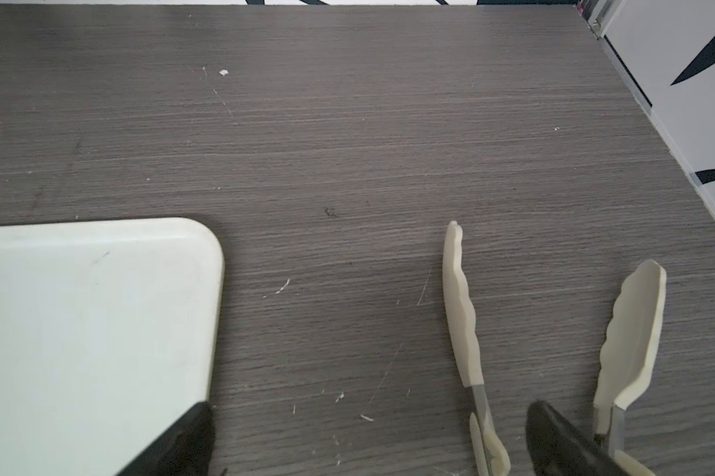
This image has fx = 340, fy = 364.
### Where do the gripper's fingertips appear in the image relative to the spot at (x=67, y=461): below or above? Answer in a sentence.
The gripper's fingertips appear above the spot at (x=67, y=461) in the image.

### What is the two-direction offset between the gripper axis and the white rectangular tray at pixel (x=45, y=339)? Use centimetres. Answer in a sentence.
The alignment correction needed for the white rectangular tray at pixel (x=45, y=339) in the gripper's own frame is 18.7 centimetres left and 5.3 centimetres down.

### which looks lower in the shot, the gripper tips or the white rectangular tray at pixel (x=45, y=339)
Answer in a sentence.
In the shot, the gripper tips appear lower than the white rectangular tray at pixel (x=45, y=339).

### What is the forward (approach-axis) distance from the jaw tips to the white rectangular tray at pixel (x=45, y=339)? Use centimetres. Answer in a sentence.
The approach-axis offset between the TCP and the white rectangular tray at pixel (x=45, y=339) is 8.6 centimetres.

